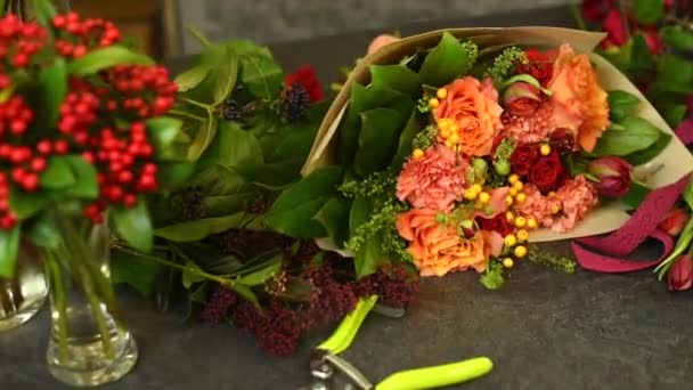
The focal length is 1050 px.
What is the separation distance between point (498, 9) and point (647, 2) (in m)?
0.51

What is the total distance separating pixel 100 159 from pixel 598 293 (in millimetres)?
452

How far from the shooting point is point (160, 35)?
1.75 m

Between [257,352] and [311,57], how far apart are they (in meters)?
0.55

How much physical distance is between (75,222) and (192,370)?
165 mm

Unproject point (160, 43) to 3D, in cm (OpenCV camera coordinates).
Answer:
(-31, -25, 175)

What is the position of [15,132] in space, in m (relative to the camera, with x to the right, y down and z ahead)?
(-0.19, -0.04, 0.60)

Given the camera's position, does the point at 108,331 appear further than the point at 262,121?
No

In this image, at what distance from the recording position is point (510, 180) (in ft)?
2.90

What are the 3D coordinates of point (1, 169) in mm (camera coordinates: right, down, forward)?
(-202, -15, 613)

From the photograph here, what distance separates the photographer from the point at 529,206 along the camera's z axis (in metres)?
0.91

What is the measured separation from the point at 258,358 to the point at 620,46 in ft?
1.98

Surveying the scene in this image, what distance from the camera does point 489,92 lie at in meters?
0.88

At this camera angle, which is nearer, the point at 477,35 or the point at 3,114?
the point at 3,114

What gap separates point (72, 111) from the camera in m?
0.62

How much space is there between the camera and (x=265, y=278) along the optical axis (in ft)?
2.58

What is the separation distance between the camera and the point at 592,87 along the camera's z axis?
909 mm

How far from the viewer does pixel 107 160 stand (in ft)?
2.05

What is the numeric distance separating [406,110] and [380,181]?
6cm

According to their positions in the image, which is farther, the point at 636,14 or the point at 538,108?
the point at 636,14

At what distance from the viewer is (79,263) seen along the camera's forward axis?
2.37 feet

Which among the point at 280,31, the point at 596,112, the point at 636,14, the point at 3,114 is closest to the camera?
the point at 3,114

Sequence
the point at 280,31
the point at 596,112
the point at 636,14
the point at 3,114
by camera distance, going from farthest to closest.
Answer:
1. the point at 280,31
2. the point at 636,14
3. the point at 596,112
4. the point at 3,114
